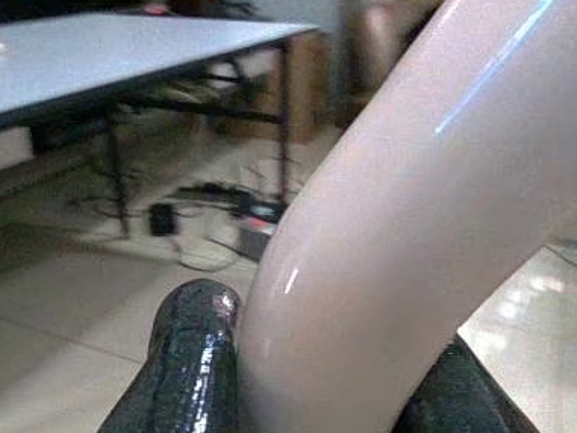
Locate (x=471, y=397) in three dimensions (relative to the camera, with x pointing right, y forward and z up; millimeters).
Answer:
(19, 64, -19)

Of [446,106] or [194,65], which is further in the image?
[194,65]

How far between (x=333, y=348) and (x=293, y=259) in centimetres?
1.0

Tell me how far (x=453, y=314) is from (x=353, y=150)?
0.79 inches

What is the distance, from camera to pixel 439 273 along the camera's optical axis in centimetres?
6.2

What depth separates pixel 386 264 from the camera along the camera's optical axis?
0.061m

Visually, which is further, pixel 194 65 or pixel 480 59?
pixel 194 65

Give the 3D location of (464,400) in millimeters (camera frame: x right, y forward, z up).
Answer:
(18, 64, -19)

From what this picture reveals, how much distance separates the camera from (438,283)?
6.2cm

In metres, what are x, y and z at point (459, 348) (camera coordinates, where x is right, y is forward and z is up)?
(0.020, 0.073, -0.016)

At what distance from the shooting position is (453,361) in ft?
0.230

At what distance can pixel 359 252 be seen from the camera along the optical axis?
2.43 inches

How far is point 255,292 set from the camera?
0.071 metres

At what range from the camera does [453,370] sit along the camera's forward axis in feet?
0.225

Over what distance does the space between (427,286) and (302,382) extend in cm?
1.7

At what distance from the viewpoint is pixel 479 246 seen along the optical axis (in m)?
0.061

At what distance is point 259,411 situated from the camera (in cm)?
6.8

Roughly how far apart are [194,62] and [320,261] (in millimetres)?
917
